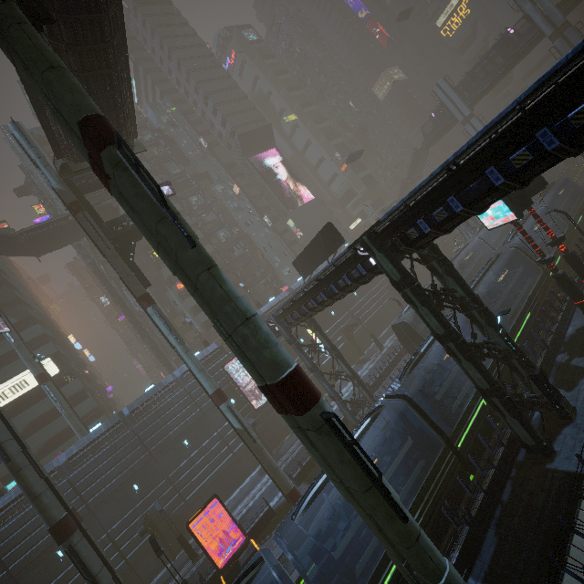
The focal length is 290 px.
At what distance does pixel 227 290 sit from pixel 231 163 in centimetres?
6269

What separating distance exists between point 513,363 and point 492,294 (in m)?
7.38

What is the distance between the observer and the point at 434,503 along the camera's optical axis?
12.5 metres

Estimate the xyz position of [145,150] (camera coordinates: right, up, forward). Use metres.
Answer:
(-11.79, 11.43, 23.52)

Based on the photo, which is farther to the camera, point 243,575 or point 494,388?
point 494,388

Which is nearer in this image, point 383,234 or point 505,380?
point 383,234

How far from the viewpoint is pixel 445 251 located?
5647cm

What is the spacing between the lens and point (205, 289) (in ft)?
26.5

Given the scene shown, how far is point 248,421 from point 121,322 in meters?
61.8

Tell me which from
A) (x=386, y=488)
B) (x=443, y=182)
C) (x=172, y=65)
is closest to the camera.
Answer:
(x=386, y=488)

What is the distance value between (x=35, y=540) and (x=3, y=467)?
1449 centimetres

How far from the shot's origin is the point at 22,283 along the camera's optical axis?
159 feet

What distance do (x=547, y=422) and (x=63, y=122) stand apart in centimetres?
2270

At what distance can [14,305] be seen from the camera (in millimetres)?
39594

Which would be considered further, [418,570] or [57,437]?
[57,437]

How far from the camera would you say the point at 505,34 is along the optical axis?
44.0m

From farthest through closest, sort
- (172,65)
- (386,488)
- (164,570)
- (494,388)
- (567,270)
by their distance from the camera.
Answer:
1. (172,65)
2. (164,570)
3. (567,270)
4. (494,388)
5. (386,488)

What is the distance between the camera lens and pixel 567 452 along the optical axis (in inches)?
468

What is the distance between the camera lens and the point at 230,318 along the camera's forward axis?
7.83 metres

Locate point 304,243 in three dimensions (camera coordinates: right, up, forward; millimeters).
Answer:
(2580, 10225, 61156)

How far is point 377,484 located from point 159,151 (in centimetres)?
6370

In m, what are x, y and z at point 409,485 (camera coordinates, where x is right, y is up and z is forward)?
(5.04, -8.34, 12.55)

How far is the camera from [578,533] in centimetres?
889
